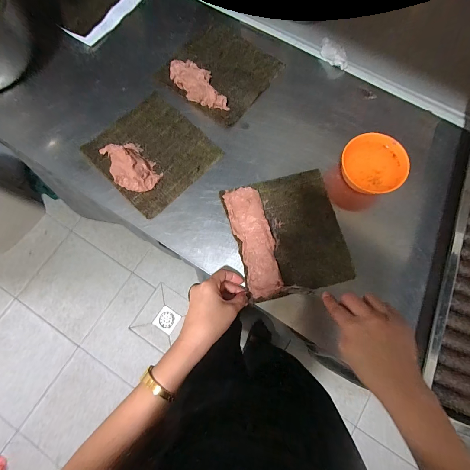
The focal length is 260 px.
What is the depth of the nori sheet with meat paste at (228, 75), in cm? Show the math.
Edges: (184, 44), (258, 98)
Actual span ≈ 18.2 cm
Apparent span = √((258 - 184)² + (98 - 44)²) = 92 px
Depth = focal length × actual span / apparent span = 260 × 18.2 / 92 = 51.4 cm
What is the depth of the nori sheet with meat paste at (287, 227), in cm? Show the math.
Edges: (274, 178), (307, 292)
Actual span ≈ 20.0 cm
Apparent span = √((307 - 274)² + (292 - 178)²) = 119 px
Depth = focal length × actual span / apparent span = 260 × 20.0 / 119 = 43.7 cm
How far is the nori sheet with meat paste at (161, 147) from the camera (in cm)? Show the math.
Edges: (118, 119), (186, 189)
Actual span ≈ 17.9 cm
Apparent span = √((186 - 118)² + (189 - 119)²) = 98 px
Depth = focal length × actual span / apparent span = 260 × 17.9 / 98 = 47.5 cm
